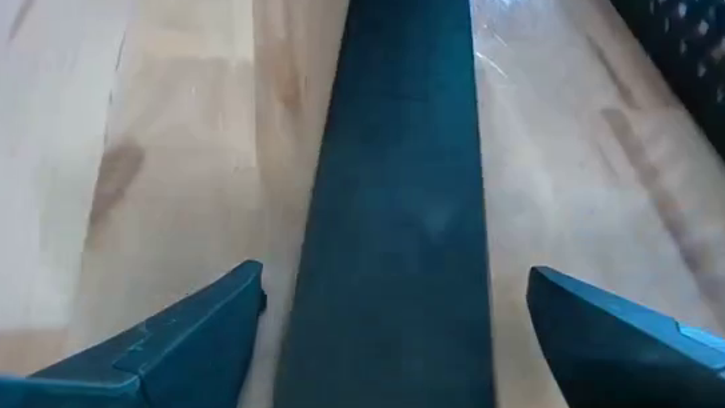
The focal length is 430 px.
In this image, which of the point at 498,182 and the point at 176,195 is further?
the point at 498,182

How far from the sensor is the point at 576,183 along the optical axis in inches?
5.94

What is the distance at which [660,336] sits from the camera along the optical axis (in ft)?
0.225

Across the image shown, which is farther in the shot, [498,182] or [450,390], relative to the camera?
[498,182]

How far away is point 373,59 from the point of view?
0.153 m

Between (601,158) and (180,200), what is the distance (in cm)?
14.5

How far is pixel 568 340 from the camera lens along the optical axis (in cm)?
8.8

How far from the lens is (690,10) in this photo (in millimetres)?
172

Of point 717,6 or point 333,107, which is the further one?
point 717,6

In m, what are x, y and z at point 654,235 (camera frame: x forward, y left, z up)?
(0.145, -0.098, -0.011)

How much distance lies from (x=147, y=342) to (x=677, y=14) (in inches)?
8.65

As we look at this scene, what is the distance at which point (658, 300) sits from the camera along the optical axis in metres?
0.133

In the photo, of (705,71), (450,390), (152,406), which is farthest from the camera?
(705,71)

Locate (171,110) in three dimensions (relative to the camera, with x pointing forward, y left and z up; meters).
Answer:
(0.140, 0.062, 0.030)

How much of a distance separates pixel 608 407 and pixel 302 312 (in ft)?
0.221

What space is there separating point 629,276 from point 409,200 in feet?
0.246

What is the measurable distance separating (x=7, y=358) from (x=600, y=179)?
182 millimetres

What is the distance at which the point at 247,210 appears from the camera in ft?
0.418

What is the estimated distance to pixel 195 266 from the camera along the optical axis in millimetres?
117

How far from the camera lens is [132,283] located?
112mm

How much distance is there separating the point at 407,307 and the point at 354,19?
110 millimetres

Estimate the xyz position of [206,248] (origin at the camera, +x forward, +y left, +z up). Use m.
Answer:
(0.120, 0.044, -0.013)

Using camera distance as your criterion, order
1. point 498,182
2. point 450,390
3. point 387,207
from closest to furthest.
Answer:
point 450,390
point 387,207
point 498,182
